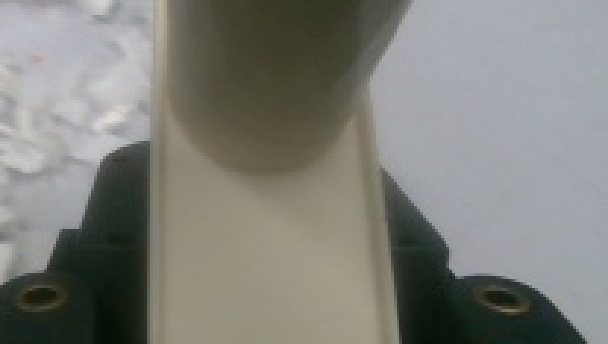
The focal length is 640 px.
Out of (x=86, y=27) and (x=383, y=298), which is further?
(x=86, y=27)

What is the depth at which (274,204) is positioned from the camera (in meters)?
0.083

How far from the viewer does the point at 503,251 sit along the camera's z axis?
271 mm

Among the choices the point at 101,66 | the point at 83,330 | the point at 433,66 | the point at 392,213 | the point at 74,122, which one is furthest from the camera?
the point at 433,66

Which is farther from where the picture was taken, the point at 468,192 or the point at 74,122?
the point at 468,192

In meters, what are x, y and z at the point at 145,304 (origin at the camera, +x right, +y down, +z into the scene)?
(-0.020, 0.016, 0.076)

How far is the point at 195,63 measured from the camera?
0.079 meters

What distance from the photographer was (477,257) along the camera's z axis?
0.873ft

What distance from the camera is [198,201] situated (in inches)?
3.21

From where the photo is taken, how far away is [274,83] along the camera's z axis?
0.252 ft

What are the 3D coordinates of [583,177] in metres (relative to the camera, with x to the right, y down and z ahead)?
(0.120, 0.003, 0.307)

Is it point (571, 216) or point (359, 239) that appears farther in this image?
point (571, 216)

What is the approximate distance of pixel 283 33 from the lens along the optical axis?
2.76 inches

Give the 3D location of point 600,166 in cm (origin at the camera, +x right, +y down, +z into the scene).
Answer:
(13.0, -0.3, 31.4)

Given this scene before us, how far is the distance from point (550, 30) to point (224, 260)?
0.337 m

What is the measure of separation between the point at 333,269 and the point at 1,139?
20.9 centimetres

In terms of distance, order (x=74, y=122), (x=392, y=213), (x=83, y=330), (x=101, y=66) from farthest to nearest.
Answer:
(x=101, y=66) → (x=74, y=122) → (x=392, y=213) → (x=83, y=330)

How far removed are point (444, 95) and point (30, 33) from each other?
0.200 m

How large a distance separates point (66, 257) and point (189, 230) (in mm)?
17

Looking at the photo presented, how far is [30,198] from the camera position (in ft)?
0.762

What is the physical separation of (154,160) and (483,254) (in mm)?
207

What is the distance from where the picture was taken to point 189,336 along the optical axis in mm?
72
